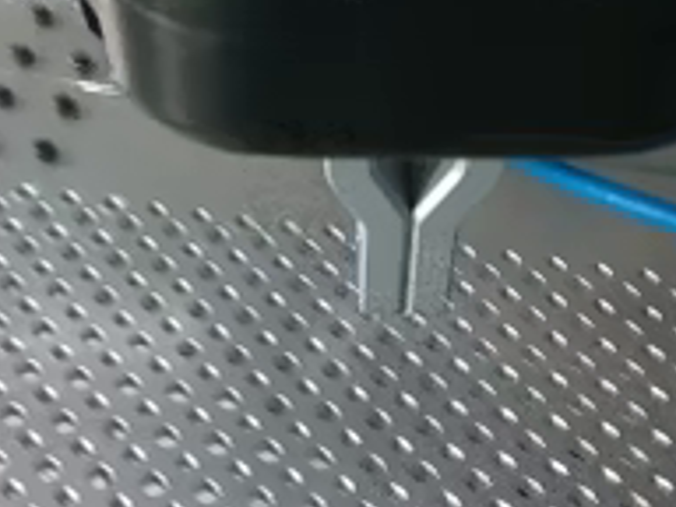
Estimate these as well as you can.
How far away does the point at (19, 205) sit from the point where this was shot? 0.474 meters.
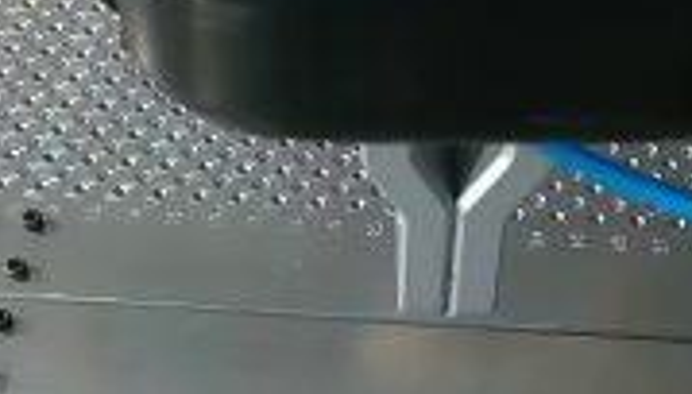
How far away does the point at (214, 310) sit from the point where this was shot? 0.543 meters.
